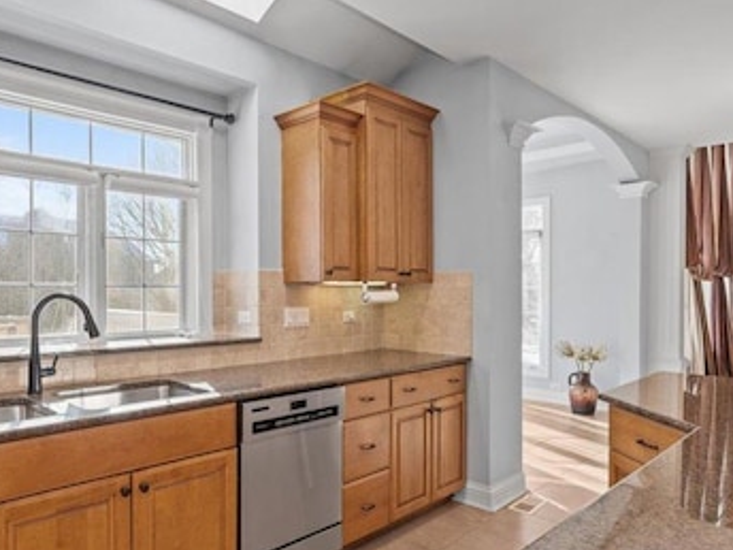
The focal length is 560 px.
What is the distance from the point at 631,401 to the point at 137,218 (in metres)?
2.35

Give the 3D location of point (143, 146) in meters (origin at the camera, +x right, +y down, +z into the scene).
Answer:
(-1.22, -0.70, 2.90)

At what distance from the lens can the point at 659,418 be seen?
1884mm

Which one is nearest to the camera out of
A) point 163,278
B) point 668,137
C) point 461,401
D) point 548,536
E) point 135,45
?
point 548,536

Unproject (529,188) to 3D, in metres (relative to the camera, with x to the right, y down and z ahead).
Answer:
(1.80, -0.99, 7.12)

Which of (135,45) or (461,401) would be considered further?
(461,401)

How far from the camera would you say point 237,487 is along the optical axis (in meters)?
2.16

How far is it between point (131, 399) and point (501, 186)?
97.1 inches

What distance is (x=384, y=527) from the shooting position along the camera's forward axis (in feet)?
9.66

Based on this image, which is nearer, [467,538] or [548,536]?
[548,536]

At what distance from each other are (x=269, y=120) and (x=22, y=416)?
2061mm

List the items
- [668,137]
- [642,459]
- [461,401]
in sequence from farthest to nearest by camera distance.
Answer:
[668,137], [461,401], [642,459]

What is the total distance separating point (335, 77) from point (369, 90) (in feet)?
1.71

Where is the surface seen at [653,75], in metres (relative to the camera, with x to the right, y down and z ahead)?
(1.72, -1.23, 3.98)

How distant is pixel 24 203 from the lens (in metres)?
2.36

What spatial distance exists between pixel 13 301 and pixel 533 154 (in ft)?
19.0

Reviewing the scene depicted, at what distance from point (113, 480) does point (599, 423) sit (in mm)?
5021

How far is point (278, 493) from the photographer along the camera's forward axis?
2313 mm

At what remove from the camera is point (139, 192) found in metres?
2.84

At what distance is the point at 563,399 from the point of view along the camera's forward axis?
6.62m

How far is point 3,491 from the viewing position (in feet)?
4.75

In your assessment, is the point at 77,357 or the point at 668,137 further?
the point at 668,137

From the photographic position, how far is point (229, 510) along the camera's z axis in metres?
2.12
